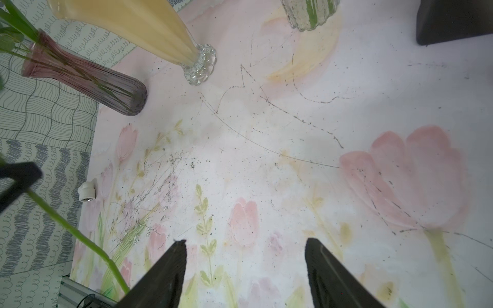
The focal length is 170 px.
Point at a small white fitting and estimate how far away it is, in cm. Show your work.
Pixel: (86, 190)
Opposite edges: (85, 182), (88, 201)
Span in the image = sqrt((88 - 85)^2 + (201 - 182)^2) = 19 px
Physical span: about 5.8 cm
Distance from the camera = focal length * physical span / span in the image = 170 * 5.8 / 19 = 51.9 cm
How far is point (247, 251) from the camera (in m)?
0.262
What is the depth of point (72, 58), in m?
0.382
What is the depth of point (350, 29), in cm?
24.6
